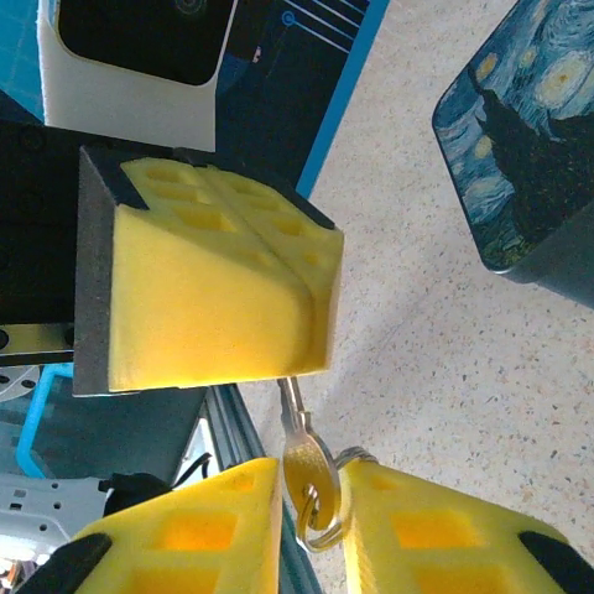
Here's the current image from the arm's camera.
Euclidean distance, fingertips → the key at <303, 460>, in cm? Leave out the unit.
0.8
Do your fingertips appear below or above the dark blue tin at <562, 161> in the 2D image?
below
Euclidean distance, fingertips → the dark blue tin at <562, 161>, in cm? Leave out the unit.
15.1
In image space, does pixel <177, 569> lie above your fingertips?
no
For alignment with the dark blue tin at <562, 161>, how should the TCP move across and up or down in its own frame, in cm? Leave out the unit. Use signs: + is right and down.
9.3, -4.1
